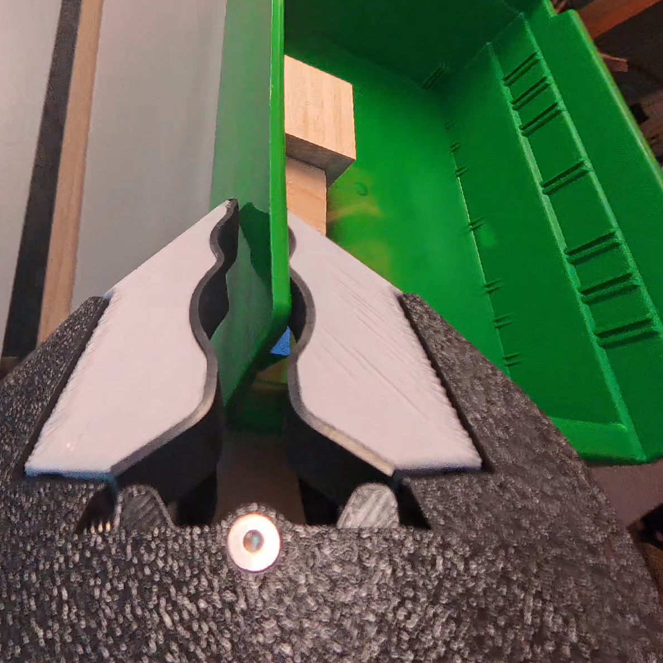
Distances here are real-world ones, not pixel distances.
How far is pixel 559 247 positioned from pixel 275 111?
204 mm

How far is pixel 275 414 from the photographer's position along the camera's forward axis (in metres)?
0.152

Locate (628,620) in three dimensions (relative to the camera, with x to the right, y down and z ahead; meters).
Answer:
(0.031, 0.030, 0.061)

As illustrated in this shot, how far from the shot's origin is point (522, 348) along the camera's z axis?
0.279 m

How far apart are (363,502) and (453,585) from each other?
0.013 meters

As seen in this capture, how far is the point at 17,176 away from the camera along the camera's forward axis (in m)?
0.193

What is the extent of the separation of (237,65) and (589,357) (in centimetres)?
21.9

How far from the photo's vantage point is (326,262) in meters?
0.106

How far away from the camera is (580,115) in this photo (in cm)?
27.1

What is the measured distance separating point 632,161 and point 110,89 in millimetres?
262

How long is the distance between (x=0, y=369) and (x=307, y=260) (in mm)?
156

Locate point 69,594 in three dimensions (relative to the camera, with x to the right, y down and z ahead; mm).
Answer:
(-28, 27, 49)

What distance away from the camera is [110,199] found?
6.49 inches

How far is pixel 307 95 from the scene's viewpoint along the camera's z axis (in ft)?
0.687

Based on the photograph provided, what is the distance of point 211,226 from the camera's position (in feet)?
0.370

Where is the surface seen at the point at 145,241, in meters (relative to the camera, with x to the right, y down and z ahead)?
(-0.078, -0.038, 0.174)

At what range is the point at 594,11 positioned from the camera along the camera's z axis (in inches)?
128.60
